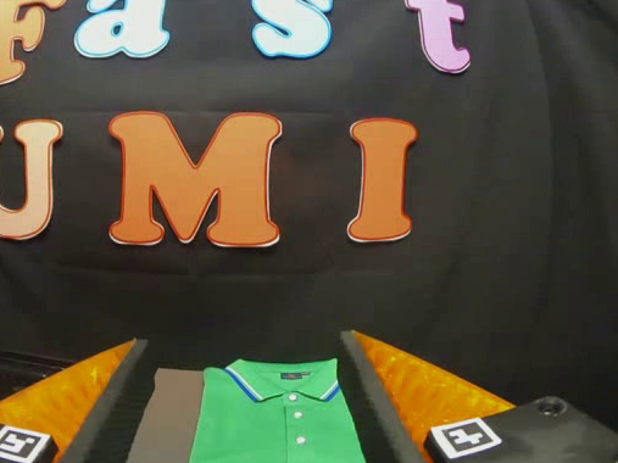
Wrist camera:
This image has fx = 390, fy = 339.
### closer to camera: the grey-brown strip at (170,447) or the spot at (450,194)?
the grey-brown strip at (170,447)

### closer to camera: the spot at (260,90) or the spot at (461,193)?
the spot at (260,90)

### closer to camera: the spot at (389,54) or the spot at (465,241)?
the spot at (389,54)

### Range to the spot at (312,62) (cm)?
83.6 centimeters

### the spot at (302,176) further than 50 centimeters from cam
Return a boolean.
true

